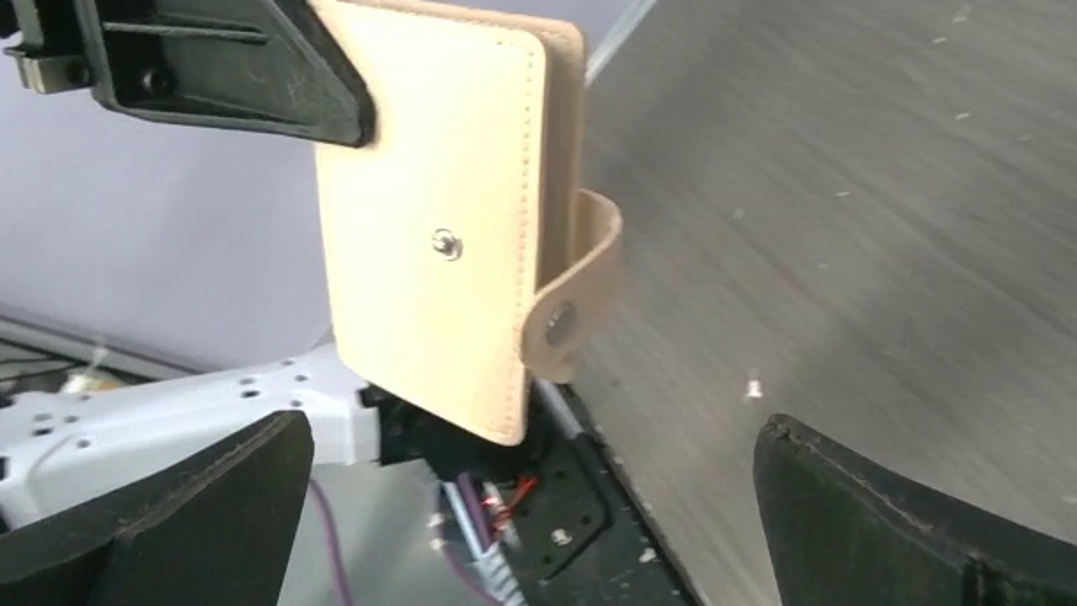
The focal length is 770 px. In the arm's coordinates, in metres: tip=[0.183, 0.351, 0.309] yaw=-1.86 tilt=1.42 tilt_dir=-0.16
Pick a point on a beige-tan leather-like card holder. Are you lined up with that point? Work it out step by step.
Beige-tan leather-like card holder: at (475, 269)
Where the gripper would land if lowered straight down: (971, 603)
Gap right in the picture ≈ -0.020 m
Gap up in the picture ≈ 0.047 m
Picture right, in the arm's axes = (cos(yaw), sin(yaw)) = (cos(-1.86), sin(-1.86)) = (-0.285, -0.958)
Picture up, in the arm's axes = (-sin(yaw), cos(yaw)) = (0.958, -0.285)
Move = gap right · picture right + gap up · picture up = -0.020 · (-0.285, -0.958) + 0.047 · (0.958, -0.285) = (0.051, 0.006) m
Target = tip + move = (0.183, 0.351) + (0.051, 0.006) = (0.234, 0.357) m
Length of the move = √(0.051² + 0.006²) = 0.051 m
Lined up (within 0.02 m)? 0.051 ≥ 0.02, so no
